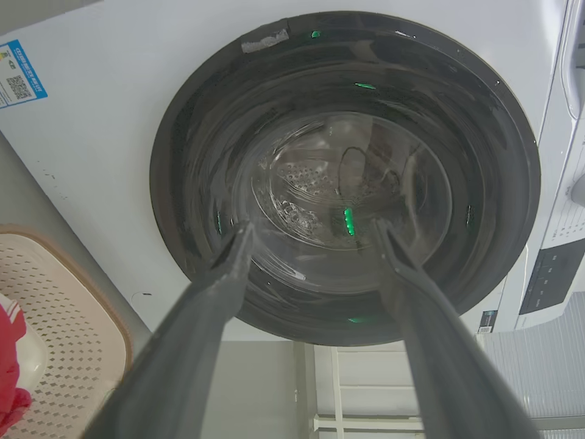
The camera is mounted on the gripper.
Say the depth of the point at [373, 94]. 31.4 centimetres
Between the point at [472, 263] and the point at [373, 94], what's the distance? 27.5 centimetres
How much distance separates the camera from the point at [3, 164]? 46.9 centimetres
